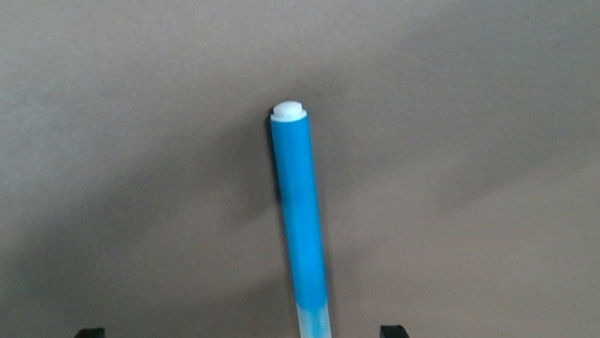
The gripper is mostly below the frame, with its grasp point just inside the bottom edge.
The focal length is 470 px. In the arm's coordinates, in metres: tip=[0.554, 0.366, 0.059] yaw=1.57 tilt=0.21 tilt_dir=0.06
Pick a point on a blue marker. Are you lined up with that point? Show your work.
Blue marker: at (291, 141)
Where the gripper would land: (248, 250)
Offset right in the image ≈ 0.019 m
Offset up in the image ≈ 0.058 m
Image right, in the arm's axes = (cos(yaw), sin(yaw)) = (cos(1.57), sin(1.57)) = (0.001, 1.000)
Image up, in the arm's axes = (-sin(yaw), cos(yaw)) = (-1.000, 0.001)
Move = offset right × image right + offset up × image up = 0.019 × (0.001, 1.000) + 0.058 × (-1.000, 0.001) = (-0.058, 0.019) m
Target = tip + move = (0.554, 0.366) + (-0.058, 0.019) = (0.496, 0.385) m
Distance to move = √((-0.058)² + 0.019²) = 0.061 m
Lined up (within 0.02 m)? 0.061 ≥ 0.02, so no
